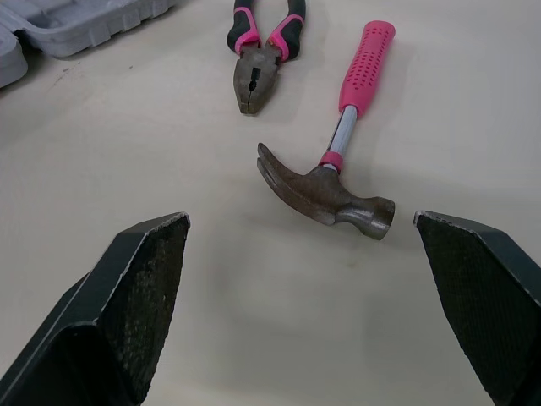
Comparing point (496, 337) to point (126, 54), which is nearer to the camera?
point (496, 337)

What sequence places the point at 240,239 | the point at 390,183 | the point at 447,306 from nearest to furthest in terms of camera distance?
1. the point at 447,306
2. the point at 240,239
3. the point at 390,183

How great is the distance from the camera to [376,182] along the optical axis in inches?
7.10

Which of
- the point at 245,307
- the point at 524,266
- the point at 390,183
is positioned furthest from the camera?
the point at 390,183

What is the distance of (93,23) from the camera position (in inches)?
8.26

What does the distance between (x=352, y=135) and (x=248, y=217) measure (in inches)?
3.32

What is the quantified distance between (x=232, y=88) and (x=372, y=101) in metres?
0.09

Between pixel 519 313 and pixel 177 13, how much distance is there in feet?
0.91

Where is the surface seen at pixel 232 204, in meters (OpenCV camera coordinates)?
(-0.019, 0.000, 0.164)

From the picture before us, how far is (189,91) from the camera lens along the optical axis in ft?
0.68

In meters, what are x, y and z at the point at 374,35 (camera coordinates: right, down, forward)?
(0.074, -0.119, 0.234)

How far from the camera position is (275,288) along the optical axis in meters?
0.14

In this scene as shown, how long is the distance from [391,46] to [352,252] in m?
0.18

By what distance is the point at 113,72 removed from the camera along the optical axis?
212mm

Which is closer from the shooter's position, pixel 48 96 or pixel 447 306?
pixel 447 306

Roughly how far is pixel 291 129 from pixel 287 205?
0.173ft

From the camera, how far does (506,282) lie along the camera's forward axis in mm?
63

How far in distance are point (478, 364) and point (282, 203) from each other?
4.37 inches

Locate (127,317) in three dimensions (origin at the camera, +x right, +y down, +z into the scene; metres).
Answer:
(-0.027, 0.021, 0.062)

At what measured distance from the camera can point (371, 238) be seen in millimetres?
160

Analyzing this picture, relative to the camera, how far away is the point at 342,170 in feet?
0.60

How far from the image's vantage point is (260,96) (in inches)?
7.89

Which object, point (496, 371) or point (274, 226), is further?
point (274, 226)
